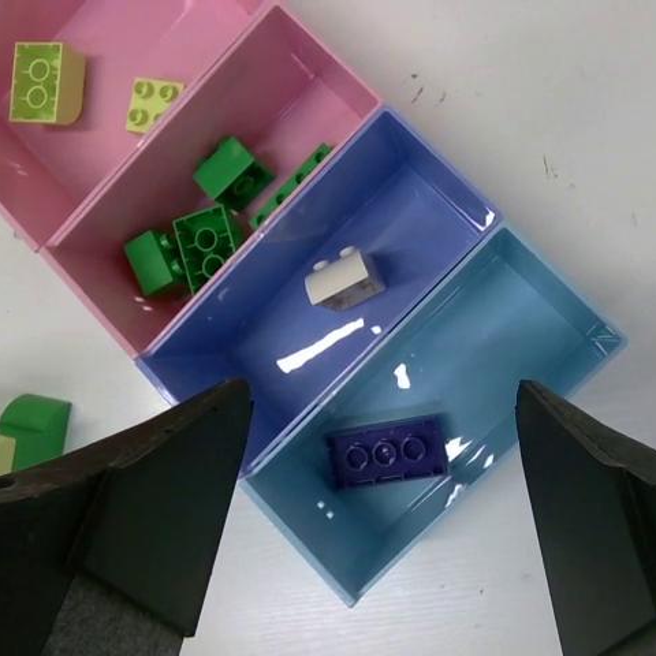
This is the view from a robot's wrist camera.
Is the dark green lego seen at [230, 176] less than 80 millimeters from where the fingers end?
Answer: no
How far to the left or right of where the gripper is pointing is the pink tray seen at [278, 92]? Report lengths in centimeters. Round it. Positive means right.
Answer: -6
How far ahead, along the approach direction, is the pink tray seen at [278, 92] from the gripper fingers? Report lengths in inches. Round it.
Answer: 8
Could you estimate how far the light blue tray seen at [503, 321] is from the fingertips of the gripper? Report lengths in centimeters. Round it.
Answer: 16
